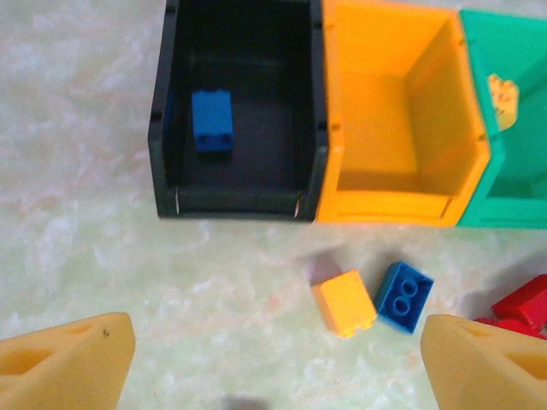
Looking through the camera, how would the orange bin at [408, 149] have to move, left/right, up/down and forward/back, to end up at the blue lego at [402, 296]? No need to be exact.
3 cm to the left, then 13 cm down, then 6 cm back.
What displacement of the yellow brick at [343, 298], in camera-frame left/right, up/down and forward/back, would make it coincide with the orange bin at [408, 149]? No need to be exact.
8 cm to the right, then 12 cm up, then 8 cm forward.
